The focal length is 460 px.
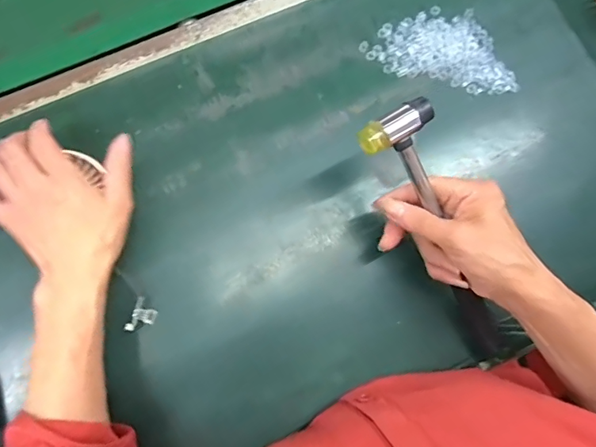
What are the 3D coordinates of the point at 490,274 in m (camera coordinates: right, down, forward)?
(0.142, 0.038, 0.359)

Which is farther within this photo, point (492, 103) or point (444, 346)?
point (492, 103)

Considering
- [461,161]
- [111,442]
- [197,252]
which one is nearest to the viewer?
[111,442]

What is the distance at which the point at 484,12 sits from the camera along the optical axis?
502 millimetres

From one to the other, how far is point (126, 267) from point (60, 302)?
0.264ft

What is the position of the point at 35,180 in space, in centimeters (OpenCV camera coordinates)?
(-21.6, -3.5, 35.4)

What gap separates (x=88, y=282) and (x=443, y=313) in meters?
0.318

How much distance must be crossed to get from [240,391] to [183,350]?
6.4 centimetres

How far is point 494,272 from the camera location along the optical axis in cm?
35.6

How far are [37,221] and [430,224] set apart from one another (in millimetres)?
315

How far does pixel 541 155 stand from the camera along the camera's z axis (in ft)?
1.598

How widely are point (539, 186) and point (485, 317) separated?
0.491 ft

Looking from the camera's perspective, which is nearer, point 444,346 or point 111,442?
point 111,442

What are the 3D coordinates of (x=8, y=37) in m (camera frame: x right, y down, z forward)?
(-0.350, -0.226, 0.511)

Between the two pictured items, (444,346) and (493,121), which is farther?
(493,121)

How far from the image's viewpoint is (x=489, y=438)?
1.012ft

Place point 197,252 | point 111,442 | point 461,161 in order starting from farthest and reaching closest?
1. point 461,161
2. point 197,252
3. point 111,442

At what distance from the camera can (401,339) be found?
1.443 feet

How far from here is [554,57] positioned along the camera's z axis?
514 mm

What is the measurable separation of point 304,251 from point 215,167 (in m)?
0.120

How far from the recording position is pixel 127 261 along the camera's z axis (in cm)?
40.9

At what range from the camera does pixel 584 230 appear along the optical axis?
486mm

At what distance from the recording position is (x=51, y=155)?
1.183ft
